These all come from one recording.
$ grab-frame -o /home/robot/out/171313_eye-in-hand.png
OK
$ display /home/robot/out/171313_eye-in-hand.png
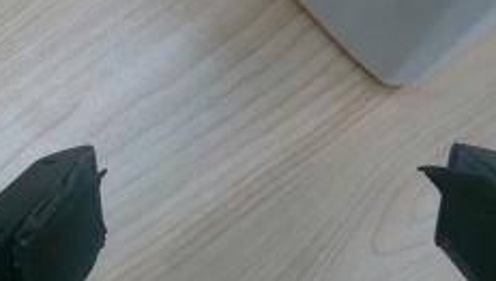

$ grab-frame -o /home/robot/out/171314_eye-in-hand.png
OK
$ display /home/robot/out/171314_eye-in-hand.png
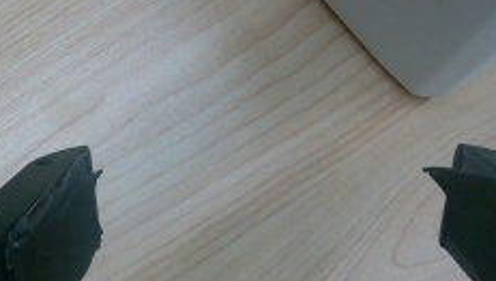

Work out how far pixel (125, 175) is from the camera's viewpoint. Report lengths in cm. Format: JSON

{"answer_cm": 19.8}

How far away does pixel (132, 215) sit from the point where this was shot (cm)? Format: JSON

{"answer_cm": 19.3}

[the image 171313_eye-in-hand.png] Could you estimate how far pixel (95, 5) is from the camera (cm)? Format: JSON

{"answer_cm": 22.3}

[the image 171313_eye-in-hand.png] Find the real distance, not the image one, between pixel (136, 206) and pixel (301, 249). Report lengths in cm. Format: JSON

{"answer_cm": 7.2}

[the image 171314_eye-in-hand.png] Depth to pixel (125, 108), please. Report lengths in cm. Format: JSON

{"answer_cm": 20.8}

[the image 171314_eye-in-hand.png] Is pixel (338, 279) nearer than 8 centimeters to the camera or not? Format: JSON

{"answer": false}

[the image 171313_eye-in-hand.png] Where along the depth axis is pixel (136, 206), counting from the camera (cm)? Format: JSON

{"answer_cm": 19.6}

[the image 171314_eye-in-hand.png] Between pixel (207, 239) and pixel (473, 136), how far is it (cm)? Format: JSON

{"answer_cm": 12.5}

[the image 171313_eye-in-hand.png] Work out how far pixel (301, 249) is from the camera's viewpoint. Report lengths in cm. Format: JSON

{"answer_cm": 19.3}

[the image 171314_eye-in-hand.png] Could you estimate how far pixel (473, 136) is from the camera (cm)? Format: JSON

{"answer_cm": 20.8}

